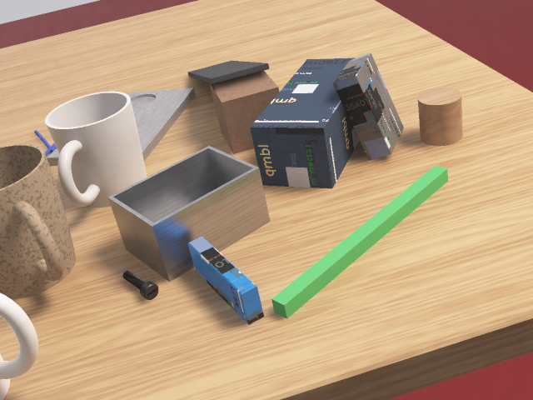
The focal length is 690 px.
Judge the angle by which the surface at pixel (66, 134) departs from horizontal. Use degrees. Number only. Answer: 87
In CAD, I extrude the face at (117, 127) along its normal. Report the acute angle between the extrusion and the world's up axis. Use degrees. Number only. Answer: 87
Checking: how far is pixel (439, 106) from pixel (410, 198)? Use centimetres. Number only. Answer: 10.1
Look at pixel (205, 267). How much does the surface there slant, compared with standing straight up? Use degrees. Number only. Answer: 1
